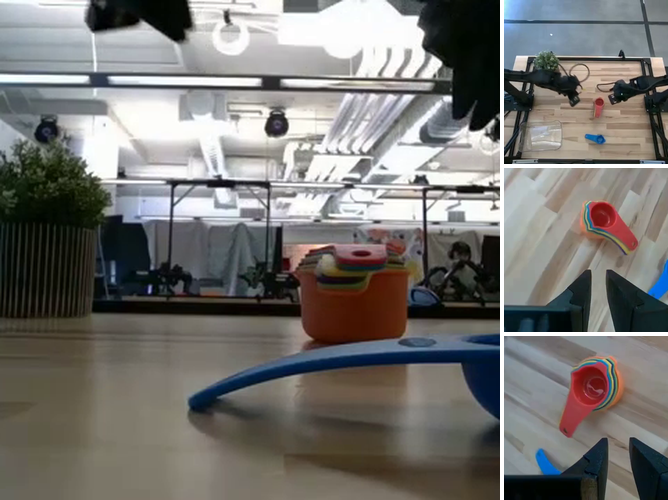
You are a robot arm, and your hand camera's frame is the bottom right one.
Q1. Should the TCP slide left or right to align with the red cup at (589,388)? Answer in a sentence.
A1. With the gripper as reference, the red cup at (589,388) sits to the left.

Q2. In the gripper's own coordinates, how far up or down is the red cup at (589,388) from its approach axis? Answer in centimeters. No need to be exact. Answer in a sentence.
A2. Aligning the fingers with the red cup at (589,388), as seen in the wrist camera, takes a vertical move of 2cm up.

